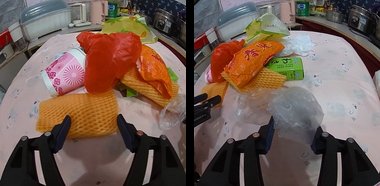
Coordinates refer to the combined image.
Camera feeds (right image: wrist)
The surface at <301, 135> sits 0.09 m from the camera.
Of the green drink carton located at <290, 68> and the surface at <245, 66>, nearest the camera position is the surface at <245, 66>.
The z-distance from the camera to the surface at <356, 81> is 0.16 m.
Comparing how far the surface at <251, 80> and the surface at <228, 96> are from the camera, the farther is the surface at <228, 96>.
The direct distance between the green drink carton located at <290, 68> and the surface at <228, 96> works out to 0.15 m.
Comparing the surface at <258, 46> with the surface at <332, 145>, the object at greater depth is the surface at <258, 46>.
